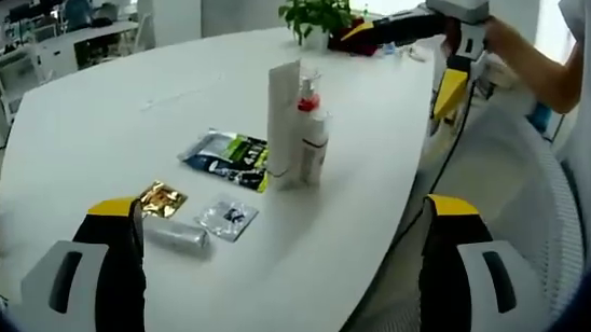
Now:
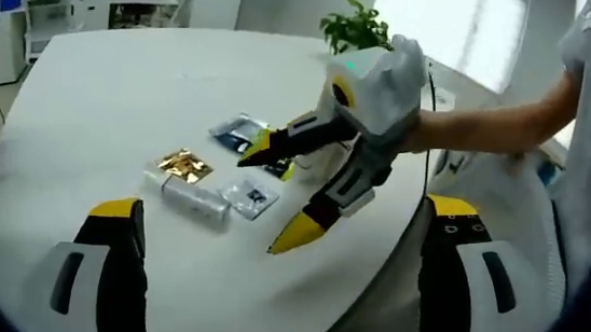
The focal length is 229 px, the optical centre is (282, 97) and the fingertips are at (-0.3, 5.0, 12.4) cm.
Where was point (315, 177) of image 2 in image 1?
[292, 180]
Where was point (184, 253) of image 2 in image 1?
[174, 288]
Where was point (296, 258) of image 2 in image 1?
[286, 270]
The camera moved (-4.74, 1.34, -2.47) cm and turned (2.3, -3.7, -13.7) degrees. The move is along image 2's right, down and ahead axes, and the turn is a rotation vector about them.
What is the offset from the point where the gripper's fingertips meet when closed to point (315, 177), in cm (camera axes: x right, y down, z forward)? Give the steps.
In image 1: (292, 180)
Lens distortion: too large to triangulate
Depth by eye ≈ 34.8 cm
Right of the camera ≈ 5.2 cm
Down from the camera ≈ 12.8 cm
From the fingertips = (right, down, depth) - fingertips = (5.2, 12.8, 34.8) - (-0.3, 5.0, 12.4) = (5.5, 7.8, 22.4) cm
Would the fingertips close on that exact spot? no
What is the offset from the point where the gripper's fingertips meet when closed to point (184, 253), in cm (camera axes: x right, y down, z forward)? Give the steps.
In image 1: (174, 288)
Lens distortion: too large to triangulate
Depth by eye ≈ 18.6 cm
Right of the camera ≈ -10.5 cm
Down from the camera ≈ 16.8 cm
From the fingertips = (right, down, depth) - fingertips = (-10.5, 16.8, 18.6) - (-0.3, 5.0, 12.4) = (-10.2, 11.8, 6.2) cm
Would the fingertips close on that exact spot? no
